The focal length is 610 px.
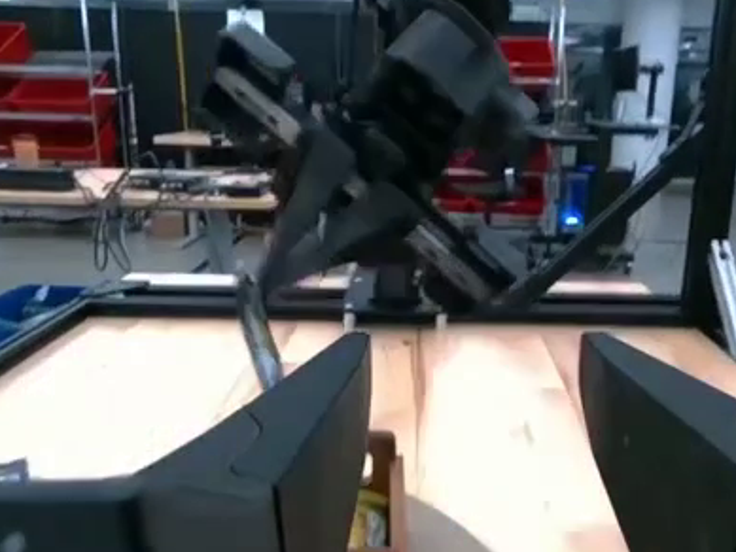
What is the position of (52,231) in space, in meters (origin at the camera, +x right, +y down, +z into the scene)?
(-2.132, -0.306, 4.347)

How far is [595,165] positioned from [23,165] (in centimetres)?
295.9

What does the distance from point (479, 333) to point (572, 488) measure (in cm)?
28.7

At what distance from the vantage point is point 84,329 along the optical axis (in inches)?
27.73

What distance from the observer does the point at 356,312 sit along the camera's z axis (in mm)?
713

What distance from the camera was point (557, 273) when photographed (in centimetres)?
69.8

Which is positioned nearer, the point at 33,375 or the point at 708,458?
the point at 708,458

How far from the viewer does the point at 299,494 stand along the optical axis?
0.067 meters

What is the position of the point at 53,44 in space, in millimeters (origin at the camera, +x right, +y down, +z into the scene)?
(-2222, -1655, 4501)

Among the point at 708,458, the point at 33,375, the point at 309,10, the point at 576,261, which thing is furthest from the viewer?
the point at 309,10

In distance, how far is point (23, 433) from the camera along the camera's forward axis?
0.494m

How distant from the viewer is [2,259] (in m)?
3.691

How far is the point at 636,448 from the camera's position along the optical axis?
0.081 metres

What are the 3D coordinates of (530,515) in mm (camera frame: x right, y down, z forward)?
(104, 152, 386)

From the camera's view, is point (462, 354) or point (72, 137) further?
point (72, 137)

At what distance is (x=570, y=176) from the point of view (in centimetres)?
365.1

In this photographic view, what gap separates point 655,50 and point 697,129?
14.125 ft

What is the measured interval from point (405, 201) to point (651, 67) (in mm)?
4202

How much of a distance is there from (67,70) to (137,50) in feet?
2.042

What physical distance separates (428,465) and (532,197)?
3.506 meters

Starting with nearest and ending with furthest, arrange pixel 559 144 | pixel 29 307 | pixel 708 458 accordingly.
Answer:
pixel 708 458
pixel 29 307
pixel 559 144

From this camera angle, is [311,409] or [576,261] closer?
[311,409]

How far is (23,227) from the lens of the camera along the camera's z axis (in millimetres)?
4416
